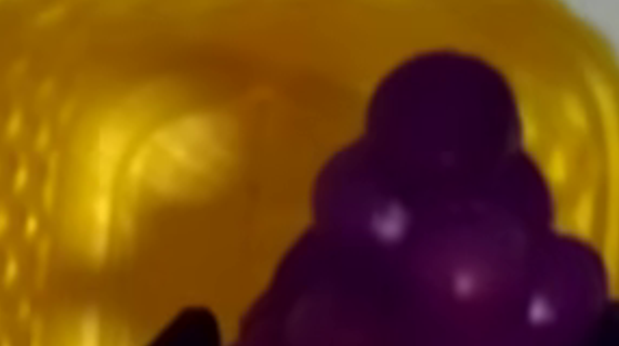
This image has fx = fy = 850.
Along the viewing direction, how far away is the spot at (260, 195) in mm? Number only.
290
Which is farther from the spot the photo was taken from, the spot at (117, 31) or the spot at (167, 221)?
spot at (167, 221)
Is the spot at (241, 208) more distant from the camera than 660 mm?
no
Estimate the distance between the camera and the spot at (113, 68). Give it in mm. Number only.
254
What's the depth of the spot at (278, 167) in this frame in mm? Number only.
290
